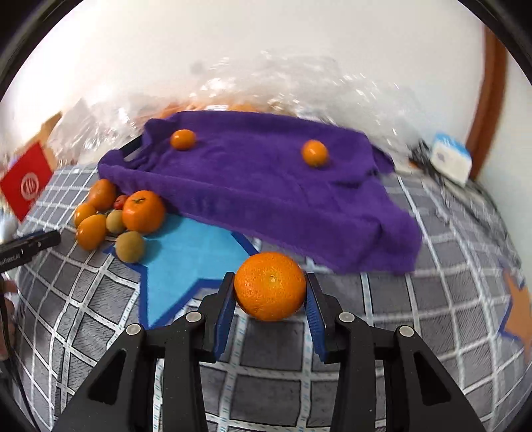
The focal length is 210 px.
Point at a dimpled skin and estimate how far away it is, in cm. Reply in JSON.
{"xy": [270, 287], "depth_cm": 9.6}
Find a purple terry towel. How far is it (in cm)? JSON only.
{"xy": [244, 179], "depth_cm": 21.6}
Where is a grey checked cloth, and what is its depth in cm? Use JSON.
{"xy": [268, 381], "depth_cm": 9.2}
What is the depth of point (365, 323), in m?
0.069
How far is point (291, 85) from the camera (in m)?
0.333
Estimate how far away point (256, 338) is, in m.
0.113
